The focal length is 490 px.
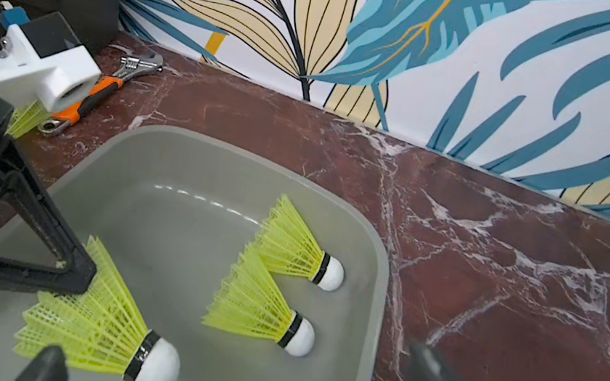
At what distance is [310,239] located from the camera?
43.4cm

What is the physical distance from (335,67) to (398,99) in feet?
0.29

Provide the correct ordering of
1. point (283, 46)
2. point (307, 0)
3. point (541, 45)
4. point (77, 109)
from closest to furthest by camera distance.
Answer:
1. point (77, 109)
2. point (541, 45)
3. point (307, 0)
4. point (283, 46)

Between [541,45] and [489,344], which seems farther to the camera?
[541,45]

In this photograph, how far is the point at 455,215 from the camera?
0.56 meters

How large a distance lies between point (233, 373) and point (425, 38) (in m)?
0.41

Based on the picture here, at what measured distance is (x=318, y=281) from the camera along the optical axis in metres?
0.43

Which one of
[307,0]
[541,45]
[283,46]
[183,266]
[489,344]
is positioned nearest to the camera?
[183,266]

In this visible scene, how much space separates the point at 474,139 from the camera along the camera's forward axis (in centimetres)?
64.9

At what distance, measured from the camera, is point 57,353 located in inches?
3.63

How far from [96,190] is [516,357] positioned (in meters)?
0.37

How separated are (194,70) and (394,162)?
282 millimetres

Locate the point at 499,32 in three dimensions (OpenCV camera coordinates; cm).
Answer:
(21.6, -17.0, 56.8)

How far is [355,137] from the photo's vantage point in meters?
0.61

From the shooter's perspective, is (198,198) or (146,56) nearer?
(198,198)

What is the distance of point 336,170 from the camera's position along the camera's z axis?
1.855 ft

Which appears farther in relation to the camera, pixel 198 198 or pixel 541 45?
pixel 541 45

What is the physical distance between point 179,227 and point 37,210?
219 millimetres

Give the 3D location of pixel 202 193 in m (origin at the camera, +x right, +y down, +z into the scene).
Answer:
(-0.102, 0.001, 0.473)

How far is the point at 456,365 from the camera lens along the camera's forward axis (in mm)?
436

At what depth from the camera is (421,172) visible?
23.58 inches

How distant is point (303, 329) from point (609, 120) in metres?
0.43

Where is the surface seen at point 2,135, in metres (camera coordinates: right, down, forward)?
(-0.144, -0.024, 0.214)
